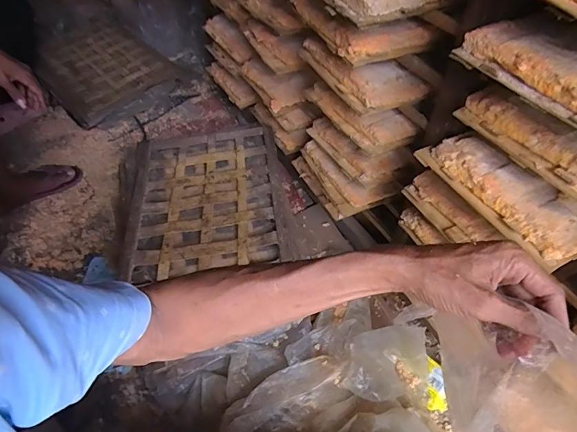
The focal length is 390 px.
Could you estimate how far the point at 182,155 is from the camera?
98.1cm

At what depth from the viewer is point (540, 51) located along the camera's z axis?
38.9 cm

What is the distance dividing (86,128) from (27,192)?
286 millimetres

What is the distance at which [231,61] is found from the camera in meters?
1.115

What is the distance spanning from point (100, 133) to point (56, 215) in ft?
1.127

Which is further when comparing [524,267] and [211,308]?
[211,308]

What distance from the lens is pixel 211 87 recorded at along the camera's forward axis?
1.419m

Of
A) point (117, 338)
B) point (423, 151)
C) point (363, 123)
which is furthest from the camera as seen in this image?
point (363, 123)

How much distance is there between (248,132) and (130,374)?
0.636 meters

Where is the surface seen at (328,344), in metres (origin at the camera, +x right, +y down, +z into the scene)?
(0.077, 0.247, 0.750)

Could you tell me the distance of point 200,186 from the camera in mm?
926

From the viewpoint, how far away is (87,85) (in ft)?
4.500

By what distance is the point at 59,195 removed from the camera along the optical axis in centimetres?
117.4

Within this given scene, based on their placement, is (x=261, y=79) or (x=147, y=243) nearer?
(x=147, y=243)

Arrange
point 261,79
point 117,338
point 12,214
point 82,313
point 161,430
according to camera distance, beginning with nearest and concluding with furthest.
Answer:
point 82,313, point 117,338, point 161,430, point 261,79, point 12,214

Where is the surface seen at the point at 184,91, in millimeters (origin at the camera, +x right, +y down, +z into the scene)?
(-372, -449, 1406)

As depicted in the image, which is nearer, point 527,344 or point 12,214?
point 527,344

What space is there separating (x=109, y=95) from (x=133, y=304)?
115.7 centimetres

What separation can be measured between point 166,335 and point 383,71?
511 millimetres

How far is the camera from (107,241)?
3.509 ft

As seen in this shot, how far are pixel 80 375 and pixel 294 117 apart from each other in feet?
2.508

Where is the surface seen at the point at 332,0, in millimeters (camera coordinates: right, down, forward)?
(59, -289, 525)

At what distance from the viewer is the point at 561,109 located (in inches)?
14.66
